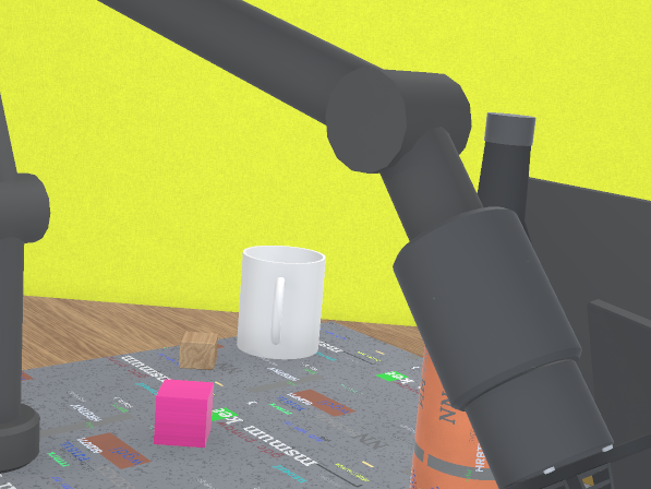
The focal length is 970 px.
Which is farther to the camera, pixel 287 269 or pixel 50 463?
pixel 287 269

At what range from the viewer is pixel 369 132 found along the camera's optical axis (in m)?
0.481

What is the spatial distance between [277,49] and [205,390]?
1.247ft

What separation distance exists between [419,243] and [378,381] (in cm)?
56.9

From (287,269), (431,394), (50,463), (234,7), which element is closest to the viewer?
(234,7)

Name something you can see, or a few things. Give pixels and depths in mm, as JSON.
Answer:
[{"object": "block", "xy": [199, 350], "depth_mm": 993}, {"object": "mug", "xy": [280, 301], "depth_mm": 1002}]

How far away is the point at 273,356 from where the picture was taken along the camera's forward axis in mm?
1048

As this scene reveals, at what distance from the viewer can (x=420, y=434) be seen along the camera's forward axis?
0.622 meters

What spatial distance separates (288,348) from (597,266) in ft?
1.597

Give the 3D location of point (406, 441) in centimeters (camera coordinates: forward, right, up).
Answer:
(85.2, 7.1, -17.3)

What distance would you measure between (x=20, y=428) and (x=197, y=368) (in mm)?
277

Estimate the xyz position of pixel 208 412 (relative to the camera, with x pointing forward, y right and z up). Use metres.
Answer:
(0.818, -0.097, -0.140)

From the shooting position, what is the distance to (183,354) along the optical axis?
993 millimetres

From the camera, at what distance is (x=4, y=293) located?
0.721m

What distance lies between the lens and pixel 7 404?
2.426 ft

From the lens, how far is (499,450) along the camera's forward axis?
0.426m

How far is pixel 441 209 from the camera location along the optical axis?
46.4cm
